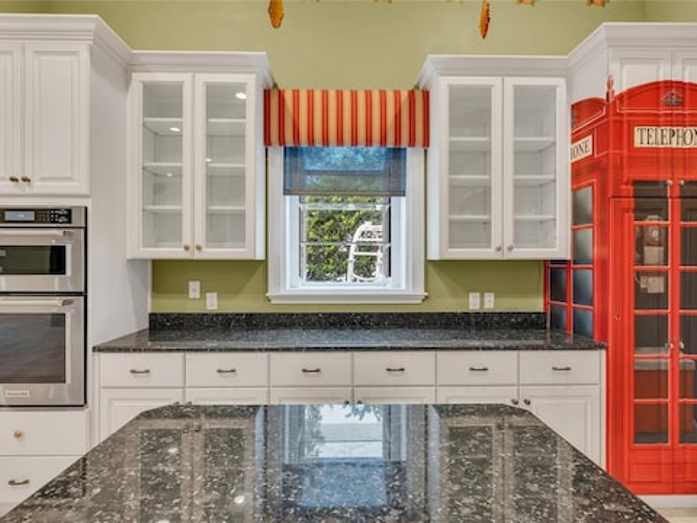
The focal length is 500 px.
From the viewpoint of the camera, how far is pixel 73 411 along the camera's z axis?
2.57 metres

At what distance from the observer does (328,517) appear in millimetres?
805

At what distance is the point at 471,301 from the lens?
11.2 ft

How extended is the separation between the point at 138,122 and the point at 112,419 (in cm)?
168

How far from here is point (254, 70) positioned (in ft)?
9.74

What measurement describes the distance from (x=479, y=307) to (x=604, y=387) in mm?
924

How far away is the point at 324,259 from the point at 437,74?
1.42m

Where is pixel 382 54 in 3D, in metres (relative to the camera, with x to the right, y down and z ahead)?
(0.23, -1.41, 3.41)

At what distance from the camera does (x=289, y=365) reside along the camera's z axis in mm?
2657

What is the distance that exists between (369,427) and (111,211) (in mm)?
2192

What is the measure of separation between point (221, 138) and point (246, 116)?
0.65 feet

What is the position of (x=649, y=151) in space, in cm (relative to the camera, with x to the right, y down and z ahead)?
(162, -59, 270)

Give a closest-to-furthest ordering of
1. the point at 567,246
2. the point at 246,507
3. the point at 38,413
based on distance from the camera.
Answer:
the point at 246,507, the point at 38,413, the point at 567,246

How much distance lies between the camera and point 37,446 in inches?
101

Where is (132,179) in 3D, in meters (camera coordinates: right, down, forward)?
(-1.27, -0.48, 2.95)

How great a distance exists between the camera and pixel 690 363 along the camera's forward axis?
8.92 feet

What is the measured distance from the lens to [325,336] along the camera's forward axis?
9.78 ft

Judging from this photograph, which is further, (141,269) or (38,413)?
(141,269)

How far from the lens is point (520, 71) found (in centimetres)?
303

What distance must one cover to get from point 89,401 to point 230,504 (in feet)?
6.89

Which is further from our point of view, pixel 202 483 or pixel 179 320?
pixel 179 320

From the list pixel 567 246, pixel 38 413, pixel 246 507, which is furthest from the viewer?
pixel 567 246

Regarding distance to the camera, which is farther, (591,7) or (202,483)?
(591,7)
